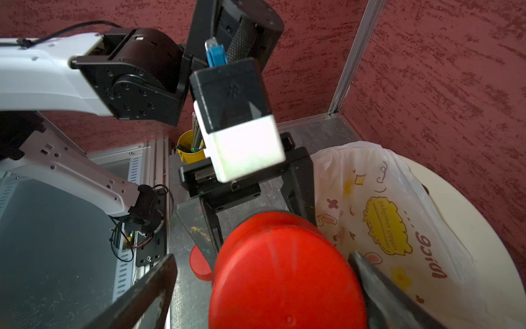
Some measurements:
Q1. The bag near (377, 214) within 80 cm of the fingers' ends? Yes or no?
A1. yes

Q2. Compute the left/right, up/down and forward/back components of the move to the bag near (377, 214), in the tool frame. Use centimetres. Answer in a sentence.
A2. The TCP reaches the bag near (377, 214) after a tool-frame translation of 21.1 cm right, 14.2 cm down and 19.9 cm forward.

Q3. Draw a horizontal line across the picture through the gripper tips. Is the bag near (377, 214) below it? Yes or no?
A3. No.

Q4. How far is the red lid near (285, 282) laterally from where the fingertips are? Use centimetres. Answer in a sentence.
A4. The lateral move that lines the hand up with the red lid near (285, 282) is 1.0 cm right.

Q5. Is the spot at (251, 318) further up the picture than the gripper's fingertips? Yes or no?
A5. No.

